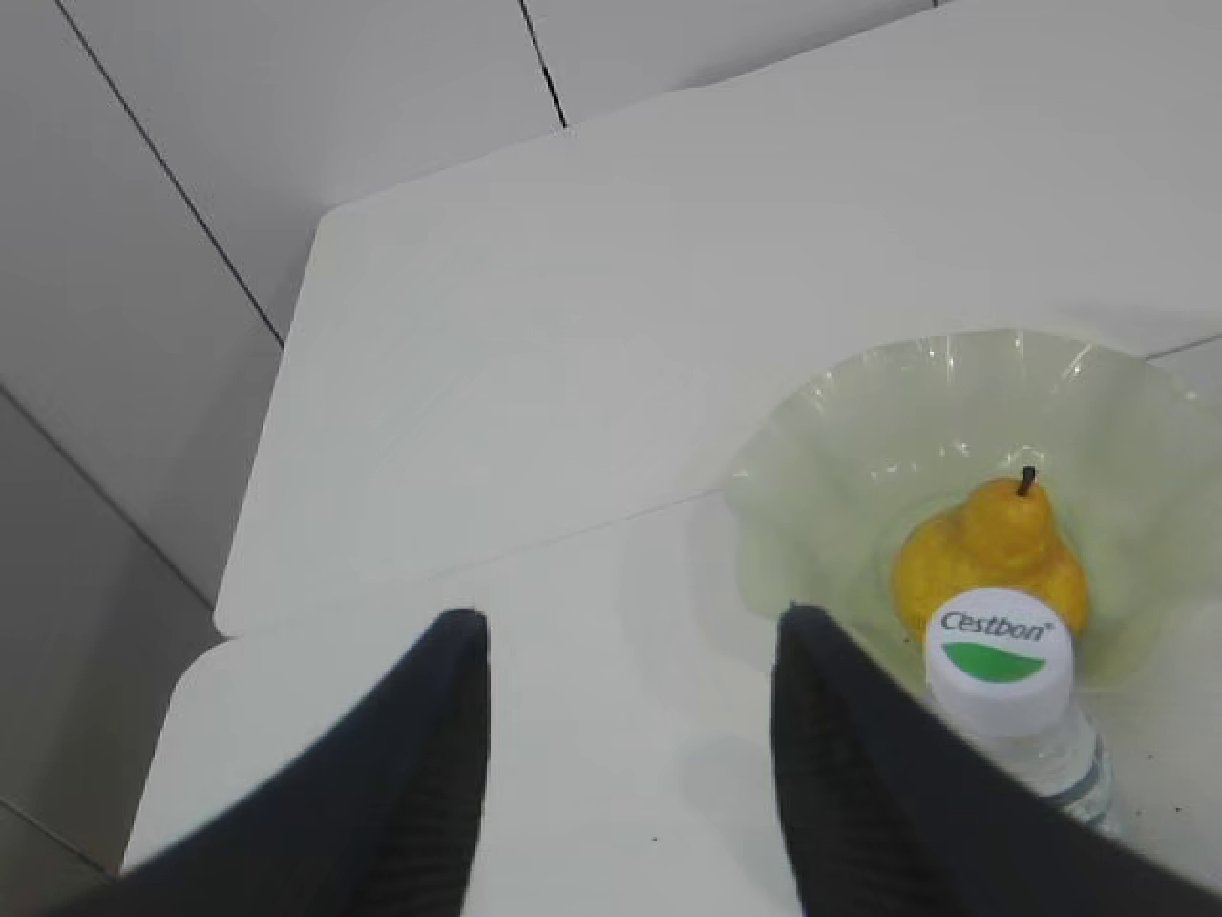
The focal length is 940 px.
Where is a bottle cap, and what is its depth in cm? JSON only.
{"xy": [999, 648], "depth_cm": 21.5}
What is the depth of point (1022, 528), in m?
0.356
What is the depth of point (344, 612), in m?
0.547
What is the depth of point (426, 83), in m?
0.953
